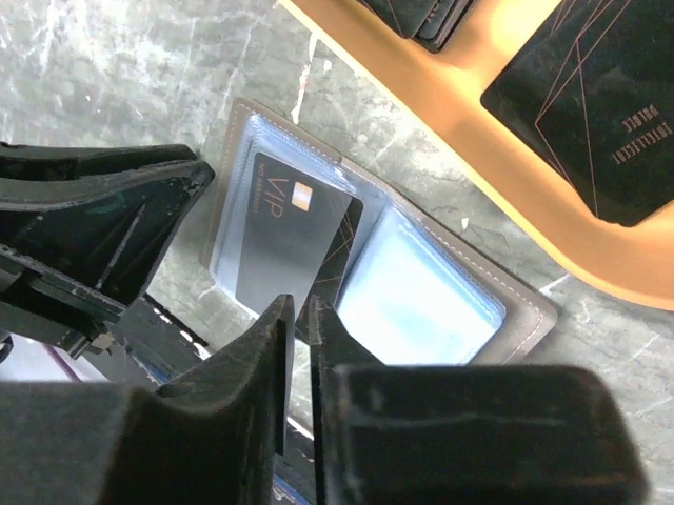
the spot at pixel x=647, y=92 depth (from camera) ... 12 cm.
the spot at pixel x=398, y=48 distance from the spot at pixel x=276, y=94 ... 7 cm.
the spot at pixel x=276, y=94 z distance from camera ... 20 cm.
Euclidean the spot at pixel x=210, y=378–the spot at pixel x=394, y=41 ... 12 cm.
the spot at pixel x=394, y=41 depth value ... 15 cm.
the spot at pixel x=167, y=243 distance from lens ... 22 cm.
